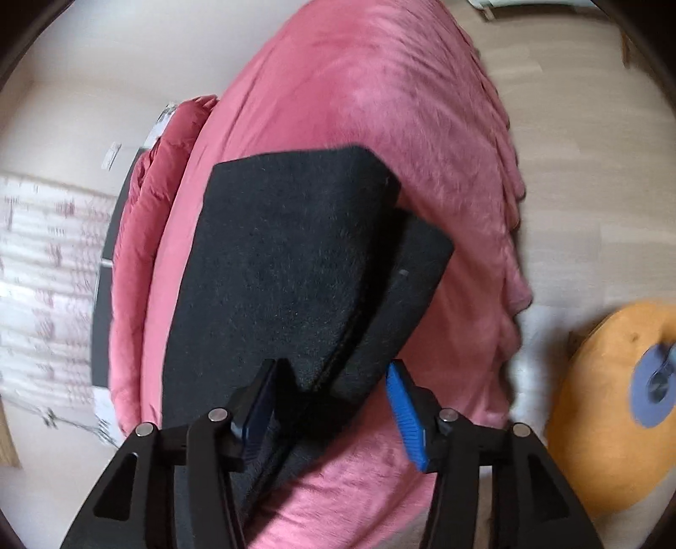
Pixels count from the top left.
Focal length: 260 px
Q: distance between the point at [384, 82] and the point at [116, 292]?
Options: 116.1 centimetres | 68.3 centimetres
116.1 centimetres
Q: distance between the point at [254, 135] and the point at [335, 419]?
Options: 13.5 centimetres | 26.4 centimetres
26.4 centimetres
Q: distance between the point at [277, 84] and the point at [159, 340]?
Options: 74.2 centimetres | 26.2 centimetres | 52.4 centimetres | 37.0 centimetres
52.4 centimetres
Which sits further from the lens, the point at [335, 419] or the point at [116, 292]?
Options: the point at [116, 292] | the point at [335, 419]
the point at [116, 292]
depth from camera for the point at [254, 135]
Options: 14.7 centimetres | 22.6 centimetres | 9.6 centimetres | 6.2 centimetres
22.6 centimetres
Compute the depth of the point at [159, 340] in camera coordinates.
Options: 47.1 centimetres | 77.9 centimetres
47.1 centimetres
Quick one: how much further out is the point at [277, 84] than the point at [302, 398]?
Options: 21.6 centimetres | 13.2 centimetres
13.2 centimetres
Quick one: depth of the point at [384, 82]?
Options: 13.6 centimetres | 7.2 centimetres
13.6 centimetres
